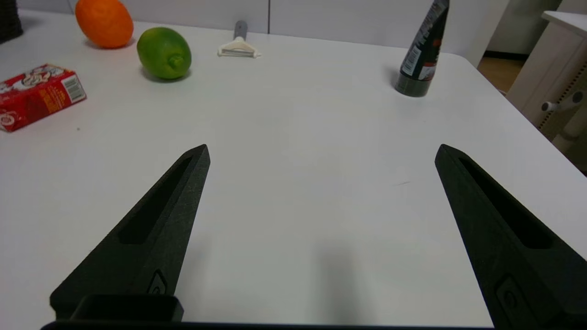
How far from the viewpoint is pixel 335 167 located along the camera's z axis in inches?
11.78

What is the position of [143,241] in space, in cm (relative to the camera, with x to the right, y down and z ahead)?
(-4.4, 2.1, 8.6)

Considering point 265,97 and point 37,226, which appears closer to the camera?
point 37,226

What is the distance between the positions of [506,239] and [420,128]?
12.39 inches

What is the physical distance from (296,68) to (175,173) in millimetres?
409

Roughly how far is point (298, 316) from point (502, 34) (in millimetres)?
3679

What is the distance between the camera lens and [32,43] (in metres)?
0.470

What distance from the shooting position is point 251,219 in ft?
0.789

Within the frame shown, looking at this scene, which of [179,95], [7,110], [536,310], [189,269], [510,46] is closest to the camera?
[536,310]

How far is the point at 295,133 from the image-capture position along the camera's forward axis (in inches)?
13.33

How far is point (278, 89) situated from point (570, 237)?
1.158ft

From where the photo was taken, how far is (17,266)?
0.194 metres

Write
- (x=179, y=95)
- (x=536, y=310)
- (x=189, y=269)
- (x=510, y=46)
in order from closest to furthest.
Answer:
(x=536, y=310) → (x=189, y=269) → (x=179, y=95) → (x=510, y=46)

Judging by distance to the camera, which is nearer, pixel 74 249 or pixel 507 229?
pixel 507 229

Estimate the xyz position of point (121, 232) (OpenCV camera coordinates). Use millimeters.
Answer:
(-47, 17, 80)

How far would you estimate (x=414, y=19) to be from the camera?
571 mm

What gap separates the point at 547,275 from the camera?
6.9 centimetres

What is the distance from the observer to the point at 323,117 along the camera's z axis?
37.0cm

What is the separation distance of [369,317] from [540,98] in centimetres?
166.5

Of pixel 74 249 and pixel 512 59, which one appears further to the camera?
pixel 512 59

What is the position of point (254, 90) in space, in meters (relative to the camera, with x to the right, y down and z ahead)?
(-0.057, -0.108, 0.411)

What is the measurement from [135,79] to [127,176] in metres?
0.203

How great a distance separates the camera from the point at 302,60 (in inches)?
20.01
